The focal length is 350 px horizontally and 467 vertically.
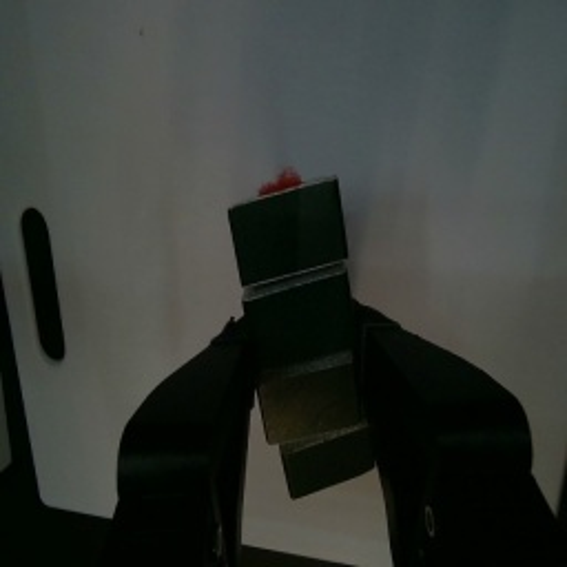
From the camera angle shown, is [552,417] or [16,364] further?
[16,364]

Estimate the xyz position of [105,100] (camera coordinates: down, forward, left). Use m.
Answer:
(-0.079, 0.198, 0.104)

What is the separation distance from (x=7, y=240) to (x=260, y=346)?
211 millimetres

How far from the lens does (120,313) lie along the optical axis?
225mm

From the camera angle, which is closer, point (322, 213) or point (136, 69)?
point (322, 213)

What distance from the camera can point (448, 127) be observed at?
0.169m

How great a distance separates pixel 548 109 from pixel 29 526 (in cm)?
39.4

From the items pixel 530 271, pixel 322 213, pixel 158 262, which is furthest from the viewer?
pixel 158 262

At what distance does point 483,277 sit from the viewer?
17.9cm

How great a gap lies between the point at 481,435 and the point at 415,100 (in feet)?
0.447

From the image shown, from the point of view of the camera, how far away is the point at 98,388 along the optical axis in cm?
23.9

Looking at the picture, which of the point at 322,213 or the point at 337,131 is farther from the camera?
the point at 337,131

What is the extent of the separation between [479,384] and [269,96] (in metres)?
0.147

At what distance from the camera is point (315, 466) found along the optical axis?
0.414 ft

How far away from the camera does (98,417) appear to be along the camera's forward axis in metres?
0.243

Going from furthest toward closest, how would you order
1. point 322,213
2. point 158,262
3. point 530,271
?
point 158,262
point 530,271
point 322,213

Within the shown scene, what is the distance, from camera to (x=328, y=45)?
6.74 inches

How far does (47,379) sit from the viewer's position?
245 mm

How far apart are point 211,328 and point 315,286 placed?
12.0cm

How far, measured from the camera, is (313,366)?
0.114 metres

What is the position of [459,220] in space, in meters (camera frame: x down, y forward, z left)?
(-0.024, 0.176, -0.089)

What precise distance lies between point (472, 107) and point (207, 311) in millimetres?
165

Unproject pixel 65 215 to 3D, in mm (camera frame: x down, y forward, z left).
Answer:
(-32, 217, 140)
